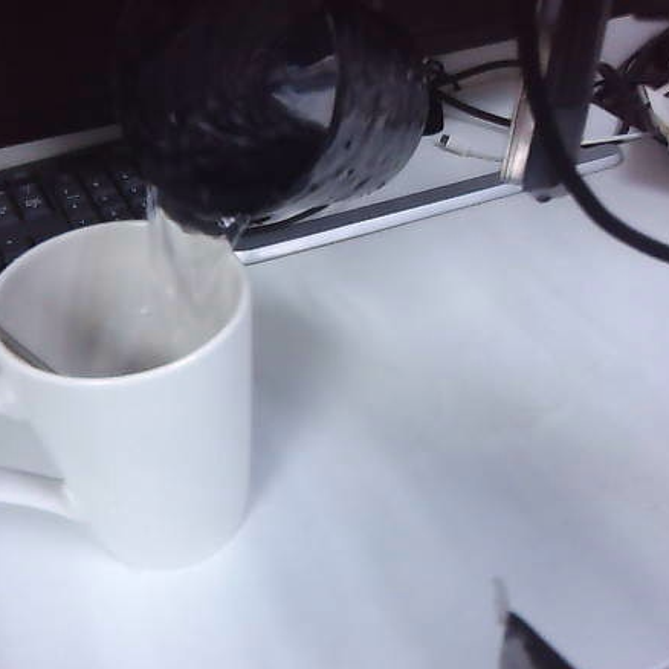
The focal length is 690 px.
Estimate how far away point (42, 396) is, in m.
0.209
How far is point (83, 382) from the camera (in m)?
0.200
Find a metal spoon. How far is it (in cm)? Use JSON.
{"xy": [17, 350], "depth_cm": 22.8}
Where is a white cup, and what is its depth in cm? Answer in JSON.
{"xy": [145, 443], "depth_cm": 22.3}
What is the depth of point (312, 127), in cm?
19.2
